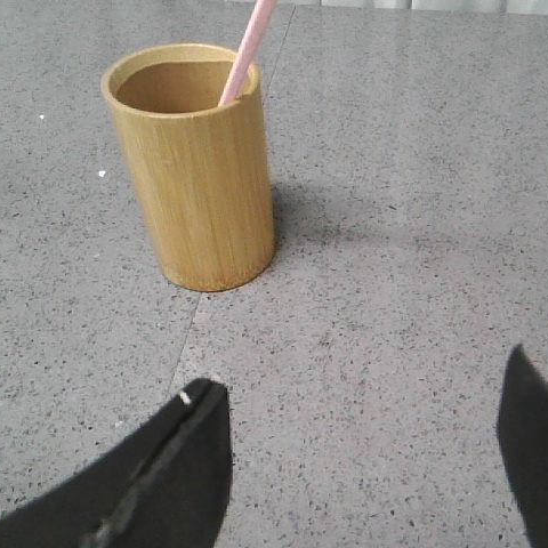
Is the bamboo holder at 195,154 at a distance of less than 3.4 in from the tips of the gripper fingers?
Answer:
No
